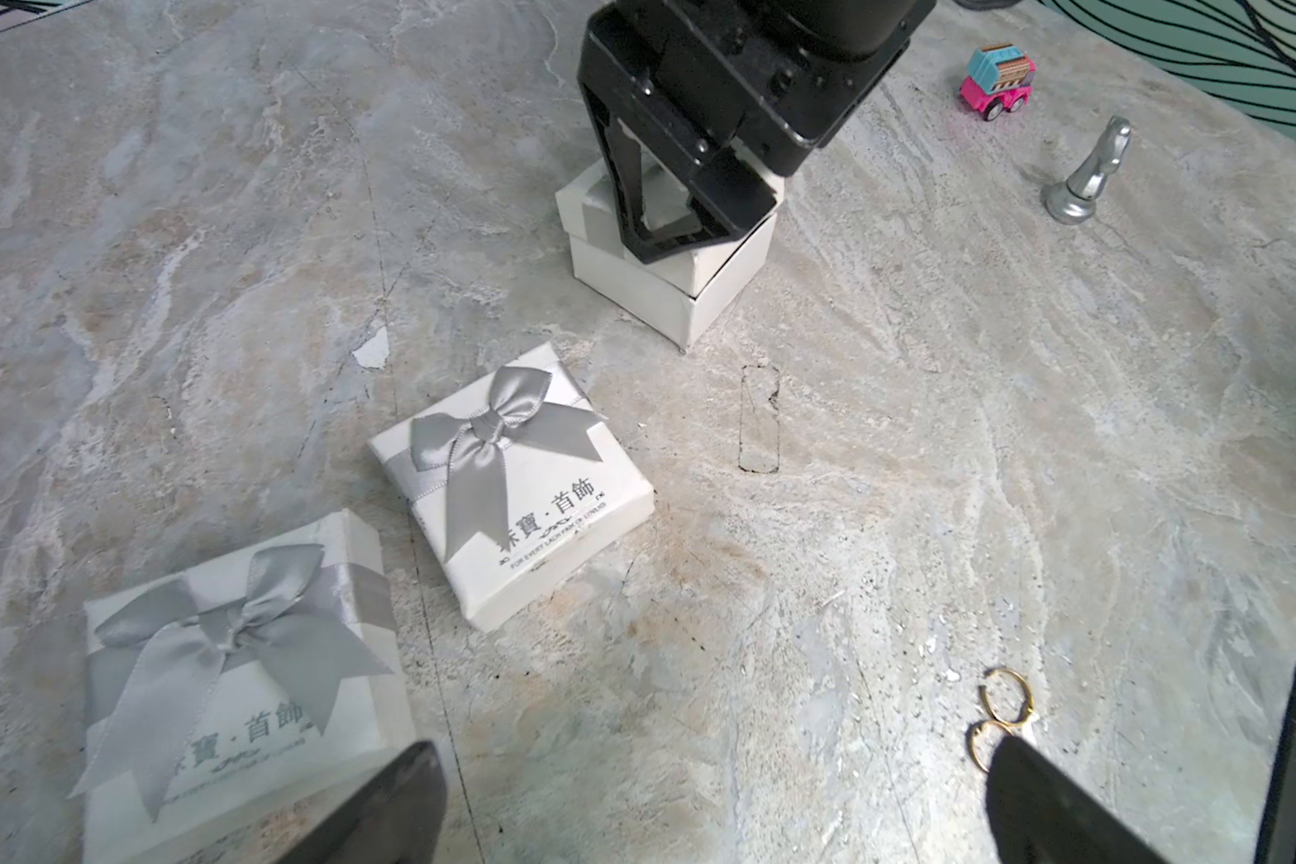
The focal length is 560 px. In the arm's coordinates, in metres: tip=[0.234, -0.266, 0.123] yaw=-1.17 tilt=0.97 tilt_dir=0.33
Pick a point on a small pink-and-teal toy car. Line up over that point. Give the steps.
Small pink-and-teal toy car: at (999, 79)
Going straight down, the gripper lands at: (686, 756)
Offset right in the picture ~ 0.197 m
Offset up in the picture ~ 0.364 m
Picture right, in the arm's axes = (cos(yaw), sin(yaw)) = (cos(-1.17), sin(-1.17)) = (0.390, -0.921)
Picture up, in the arm's axes = (-sin(yaw), cos(yaw)) = (0.921, 0.390)
Move = offset right * picture right + offset up * picture up = 0.197 * (0.390, -0.921) + 0.364 * (0.921, 0.390) = (0.412, -0.039) m
Target = tip + move = (0.234, -0.266) + (0.412, -0.039) = (0.646, -0.305) m
Length of the move = sqrt(0.412**2 + (-0.039)**2) = 0.414 m
Lined up already (within 0.02 m)? 0.414 >= 0.02, so no
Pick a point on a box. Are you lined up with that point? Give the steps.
Box: at (525, 489)
Going straight down, the gripper lands at: (686, 756)
Offset right in the picture ~ -0.060 m
Offset up in the picture ~ 0.077 m
Picture right, in the arm's axes = (cos(yaw), sin(yaw)) = (cos(-1.17), sin(-1.17)) = (0.390, -0.921)
Picture up, in the arm's axes = (-sin(yaw), cos(yaw)) = (0.921, 0.390)
Move = offset right * picture right + offset up * picture up = -0.060 * (0.390, -0.921) + 0.077 * (0.921, 0.390) = (0.048, 0.085) m
Target = tip + move = (0.234, -0.266) + (0.048, 0.085) = (0.282, -0.181) m
Length of the move = sqrt(0.048**2 + 0.085**2) = 0.098 m
Lined up (within 0.02 m)? 0.098 >= 0.02, so no
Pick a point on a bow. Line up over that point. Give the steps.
Bow: at (183, 641)
Going straight down, the gripper lands at: (686, 756)
Offset right in the picture ~ -0.148 m
Offset up in the picture ~ 0.028 m
Picture right, in the arm's axes = (cos(yaw), sin(yaw)) = (cos(-1.17), sin(-1.17)) = (0.390, -0.921)
Picture up, in the arm's axes = (-sin(yaw), cos(yaw)) = (0.921, 0.390)
Move = offset right * picture right + offset up * picture up = -0.148 * (0.390, -0.921) + 0.028 * (0.921, 0.390) = (-0.032, 0.147) m
Target = tip + move = (0.234, -0.266) + (-0.032, 0.147) = (0.202, -0.119) m
Length of the move = sqrt((-0.032)**2 + 0.147**2) = 0.150 m
Lined up already (within 0.02 m)? 0.150 >= 0.02, so no
